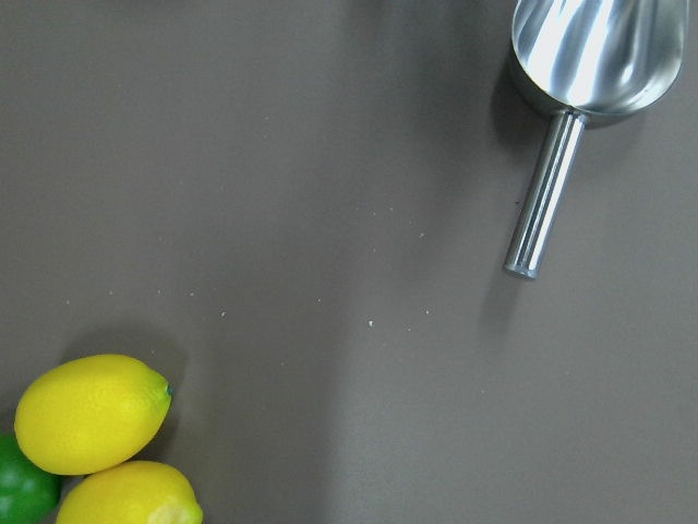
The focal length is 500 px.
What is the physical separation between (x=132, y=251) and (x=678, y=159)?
36.0 centimetres

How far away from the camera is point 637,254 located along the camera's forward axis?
0.317 meters

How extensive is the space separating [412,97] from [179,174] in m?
0.163

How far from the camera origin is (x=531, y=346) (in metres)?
0.323

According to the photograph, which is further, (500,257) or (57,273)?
(57,273)

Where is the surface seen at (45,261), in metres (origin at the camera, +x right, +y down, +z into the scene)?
(-0.210, 0.001, 0.347)

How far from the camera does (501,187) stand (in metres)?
0.325

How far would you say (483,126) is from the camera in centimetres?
32.5

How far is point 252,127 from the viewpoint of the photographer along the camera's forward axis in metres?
0.336

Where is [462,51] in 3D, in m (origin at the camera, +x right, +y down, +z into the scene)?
(0.073, -0.135, 0.326)

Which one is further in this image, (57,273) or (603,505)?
(57,273)

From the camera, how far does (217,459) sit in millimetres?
337

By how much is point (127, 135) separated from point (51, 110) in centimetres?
5.7

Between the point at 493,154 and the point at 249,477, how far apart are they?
26.6cm

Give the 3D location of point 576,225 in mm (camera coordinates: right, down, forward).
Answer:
(144, -22, 321)

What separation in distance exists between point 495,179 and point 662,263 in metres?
0.116

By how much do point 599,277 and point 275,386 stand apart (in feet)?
0.723

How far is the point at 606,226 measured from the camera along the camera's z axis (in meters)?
0.319

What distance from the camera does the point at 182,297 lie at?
340 mm

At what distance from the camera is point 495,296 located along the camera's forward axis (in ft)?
1.065
